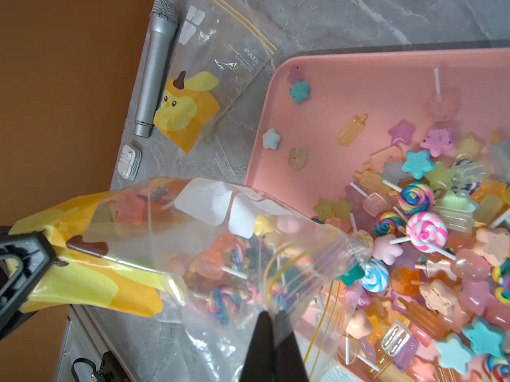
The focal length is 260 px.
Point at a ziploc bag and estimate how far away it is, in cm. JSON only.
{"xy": [229, 41], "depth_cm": 34.9}
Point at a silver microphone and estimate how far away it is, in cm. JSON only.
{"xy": [163, 18], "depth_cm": 45.9}
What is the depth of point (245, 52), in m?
0.346
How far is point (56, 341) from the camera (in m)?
0.615
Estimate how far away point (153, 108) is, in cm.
49.1
